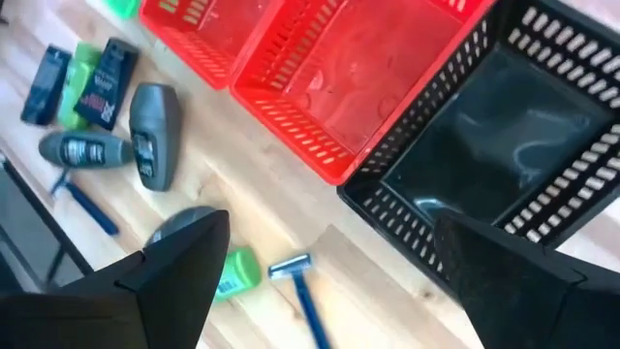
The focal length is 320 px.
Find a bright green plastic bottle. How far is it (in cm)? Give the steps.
Pixel: (82, 64)
Edges: (70, 129), (87, 44)
Size in the image = √((87 − 70)² + (129 − 44)²) = 87 px
Real size ≈ 10.0 cm
Depth = focal length × real size ÷ size in the image = 320 × 10.0 ÷ 87 = 36.8 cm
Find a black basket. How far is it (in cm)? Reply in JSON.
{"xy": [498, 148], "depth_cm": 21.6}
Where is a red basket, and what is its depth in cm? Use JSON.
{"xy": [343, 53], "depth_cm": 25.3}
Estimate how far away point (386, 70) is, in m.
0.241
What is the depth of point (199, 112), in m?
0.318
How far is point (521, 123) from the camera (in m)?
0.209
